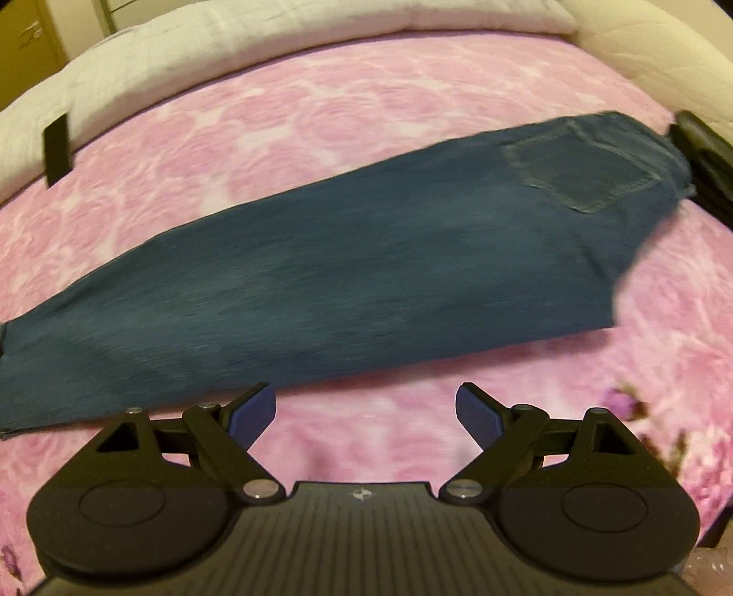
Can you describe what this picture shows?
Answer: A black two-fingered gripper is open above a pink floral bedspread, where a folded pair of dark blue jeans is laid out with pale bedding behind it.
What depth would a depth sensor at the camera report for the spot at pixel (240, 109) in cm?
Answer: 41.5 centimeters
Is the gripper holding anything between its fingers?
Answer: No, there is nothing between the gripper's fingers.
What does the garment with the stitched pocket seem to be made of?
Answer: It seems to be made of denim.
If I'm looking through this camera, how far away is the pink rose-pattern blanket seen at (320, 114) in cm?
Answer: 38.8 centimeters
